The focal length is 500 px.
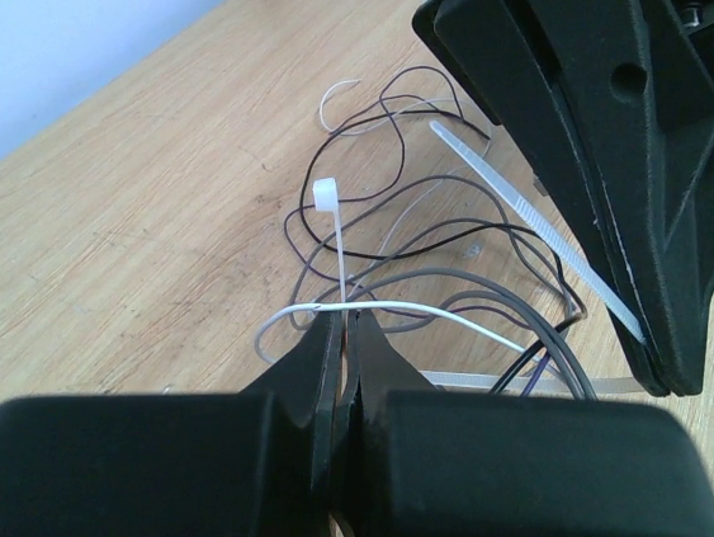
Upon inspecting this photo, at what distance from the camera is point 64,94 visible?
0.623 metres

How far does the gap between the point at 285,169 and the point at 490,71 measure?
12.47 inches

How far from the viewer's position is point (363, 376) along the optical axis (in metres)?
0.089

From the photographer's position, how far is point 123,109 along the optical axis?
570mm

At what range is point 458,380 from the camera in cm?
27.9

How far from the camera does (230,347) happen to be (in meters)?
0.322

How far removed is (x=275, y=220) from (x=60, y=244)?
19.6 centimetres

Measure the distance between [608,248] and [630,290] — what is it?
12 millimetres

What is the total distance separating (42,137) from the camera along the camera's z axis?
557 mm

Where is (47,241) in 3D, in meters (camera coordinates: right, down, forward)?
(-0.274, -0.024, 0.428)

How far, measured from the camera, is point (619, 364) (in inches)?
10.70

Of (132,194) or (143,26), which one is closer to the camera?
(132,194)

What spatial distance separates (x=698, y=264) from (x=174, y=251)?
34.8 centimetres

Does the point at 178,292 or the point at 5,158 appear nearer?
the point at 178,292

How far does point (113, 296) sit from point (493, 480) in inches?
15.39

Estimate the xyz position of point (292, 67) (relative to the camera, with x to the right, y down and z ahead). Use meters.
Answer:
(-0.074, -0.228, 0.560)

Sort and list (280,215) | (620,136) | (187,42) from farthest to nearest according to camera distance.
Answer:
(187,42)
(280,215)
(620,136)

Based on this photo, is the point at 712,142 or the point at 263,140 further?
the point at 263,140

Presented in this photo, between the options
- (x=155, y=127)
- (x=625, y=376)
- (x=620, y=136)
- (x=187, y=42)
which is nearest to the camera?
(x=620, y=136)

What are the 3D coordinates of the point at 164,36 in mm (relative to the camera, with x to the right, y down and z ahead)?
(-284, -342, 715)

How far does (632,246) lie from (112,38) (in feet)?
2.386

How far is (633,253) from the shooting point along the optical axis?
0.128 m

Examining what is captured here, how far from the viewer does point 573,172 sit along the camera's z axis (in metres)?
0.136
